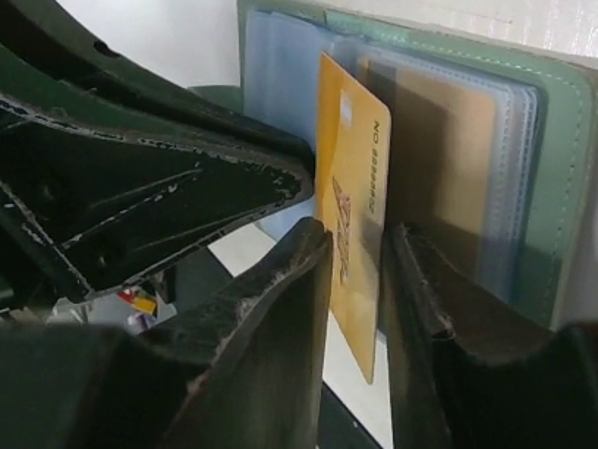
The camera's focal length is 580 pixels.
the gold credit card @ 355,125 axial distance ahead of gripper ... 0.027m
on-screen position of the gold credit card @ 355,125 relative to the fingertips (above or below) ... above
